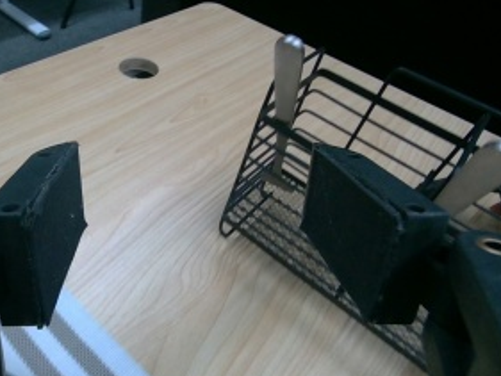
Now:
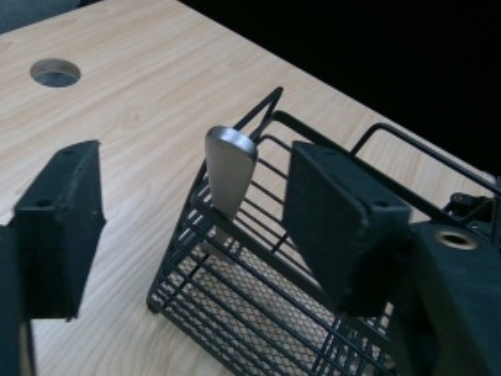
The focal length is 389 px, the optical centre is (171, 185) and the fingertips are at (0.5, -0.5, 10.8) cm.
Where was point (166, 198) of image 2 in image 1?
[231, 160]
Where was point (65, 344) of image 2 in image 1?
[158, 252]
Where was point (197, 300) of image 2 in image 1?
[265, 222]
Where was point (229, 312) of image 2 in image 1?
[292, 232]
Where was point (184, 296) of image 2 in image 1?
[255, 218]
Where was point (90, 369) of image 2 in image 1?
[177, 269]
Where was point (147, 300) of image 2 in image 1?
[220, 226]
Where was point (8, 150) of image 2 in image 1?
[107, 122]
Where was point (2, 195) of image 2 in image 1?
[105, 152]
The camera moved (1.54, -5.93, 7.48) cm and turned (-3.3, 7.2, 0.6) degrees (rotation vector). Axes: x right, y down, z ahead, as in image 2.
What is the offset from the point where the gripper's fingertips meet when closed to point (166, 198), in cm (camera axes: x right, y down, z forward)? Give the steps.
Same point in image 1: (231, 160)
Lens distortion: small
With the camera's turn undone = (231, 160) rotated by (3.3, -7.2, -0.6) degrees = (181, 137)
Parallax in y = 137 − 198 = -61 px
Pixels from centre = 137 − 185 = -48 px
Depth = (focal length × move down − pixels from centre × move ahead) ÷ parallax = (389 × (-5.93) − (-48) × 7.48) ÷ (-61) = (-2306.77 − (-359.04)) ÷ (-61) = -1947.73 ÷ (-61) = 31.9 cm
Right of the camera = (x − centre x) × depth ÷ focal length = (166 − 171) × 31.9 ÷ 389 = -0.4 cm
Down from the camera = (y − centre y) × depth ÷ focal length = (198 − 185) × 31.9 ÷ 389 = 1.1 cm
Offset = (right, down, depth) − fingertips = (-0.4, 1.1, 31.9) − (0.5, -0.5, 10.8) = (-0.9, 1.6, 21.1) cm
Between the fingers? no
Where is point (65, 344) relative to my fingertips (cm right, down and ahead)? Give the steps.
Same point in image 1: (158, 252)
Lens distortion: small
With the camera's turn undone = (158, 252) rotated by (3.3, -7.2, -0.6) degrees = (109, 230)
Parallax in y = 230 − 344 = -114 px
Pixels from centre = 230 − 185 = 45 px
Depth = (focal length × move down − pixels from centre × move ahead) ÷ parallax = (389 × (-5.93) − 45 × 7.48) ÷ (-114) = (-2306.77 − 336.6) ÷ (-114) = -2643.37 ÷ (-114) = 23.2 cm
Right of the camera = (x − centre x) × depth ÷ focal length = (65 − 171) × 23.2 ÷ 389 = -6.3 cm
Down from the camera = (y − centre y) × depth ÷ focal length = (344 − 185) × 23.2 ÷ 389 = 9.5 cm
Offset = (right, down, depth) − fingertips = (-6.3, 9.5, 23.2) − (0.5, -0.5, 10.8) = (-6.8, 10.0, 12.4) cm
Between the fingers? no
